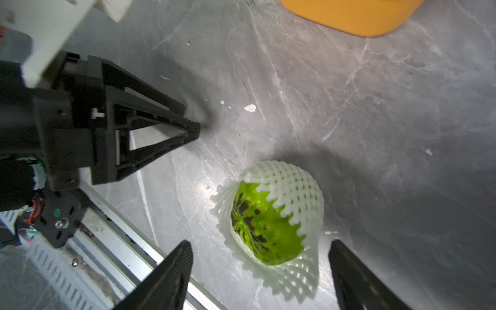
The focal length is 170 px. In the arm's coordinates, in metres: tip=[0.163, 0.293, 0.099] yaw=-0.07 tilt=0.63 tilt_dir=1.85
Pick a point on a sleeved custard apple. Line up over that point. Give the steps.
Sleeved custard apple: at (265, 228)
Going straight down, the gripper lands at: (263, 237)
Offset right in the picture ~ 0.002 m
Offset up in the picture ~ 0.006 m
Picture right, in the arm's axes = (cos(yaw), sin(yaw)) = (cos(-0.07), sin(-0.07)) = (0.998, -0.070)
Picture up, in the arm's axes = (-sin(yaw), cos(yaw)) = (0.070, 0.998)
Move = offset right * picture right + offset up * picture up = 0.002 * (0.998, -0.070) + 0.006 * (0.070, 0.998) = (0.002, 0.006) m
New position = tip + move = (0.163, 0.293) + (0.002, 0.006) = (0.165, 0.299) m
Length of the move = sqrt(0.002**2 + 0.006**2) = 0.006 m
Already lined up (within 0.02 m)? 0.006 < 0.02, so yes
